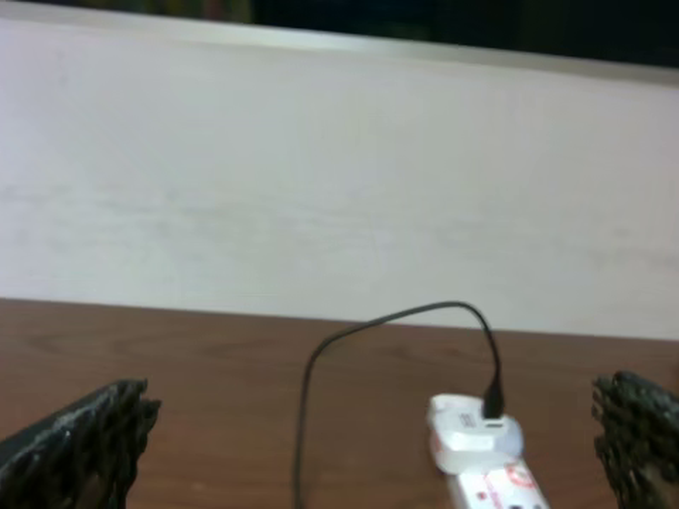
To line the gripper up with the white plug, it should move 0.084 metres to the right and 0.203 metres down.
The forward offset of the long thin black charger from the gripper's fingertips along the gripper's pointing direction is 0.210 metres.
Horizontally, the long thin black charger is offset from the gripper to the right.
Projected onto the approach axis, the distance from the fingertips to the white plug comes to 0.183 metres.
